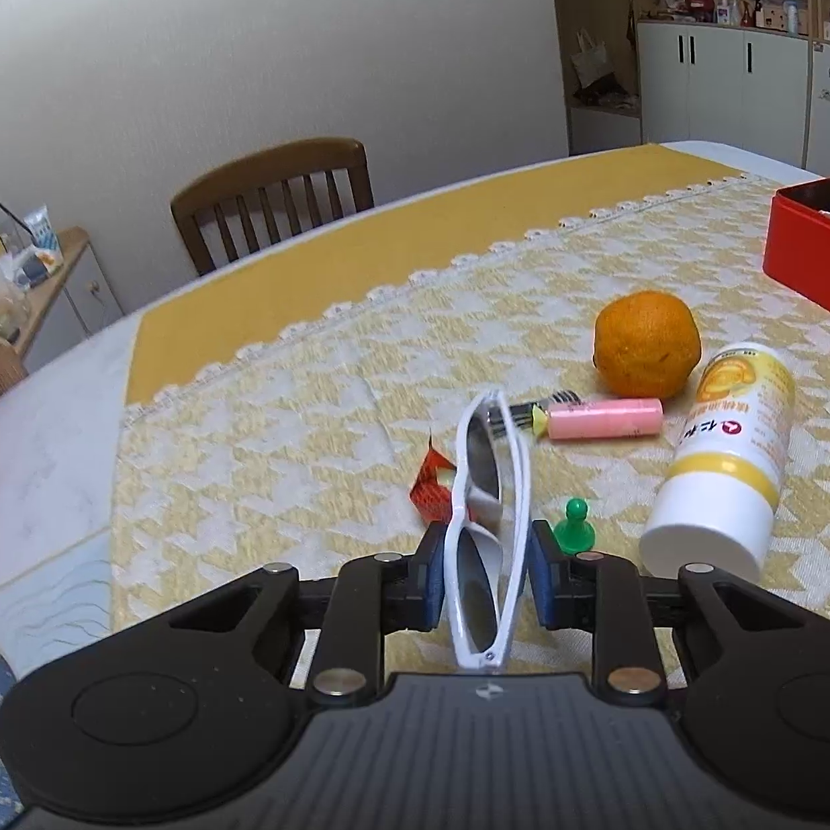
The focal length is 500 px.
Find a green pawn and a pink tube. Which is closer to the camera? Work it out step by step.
Green pawn: pixel (576, 536), depth ≈ 18.1 cm
Pink tube: pixel (606, 418), depth ≈ 22.4 cm
Compare the depths: 18.1 < 22.4
Closer: green pawn
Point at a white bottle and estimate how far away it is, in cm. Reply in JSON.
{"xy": [714, 510], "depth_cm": 14.3}
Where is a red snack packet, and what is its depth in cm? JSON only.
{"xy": [430, 497], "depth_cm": 20.4}
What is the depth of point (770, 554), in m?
0.174
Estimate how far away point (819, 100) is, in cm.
144.1
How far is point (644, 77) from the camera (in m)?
2.158
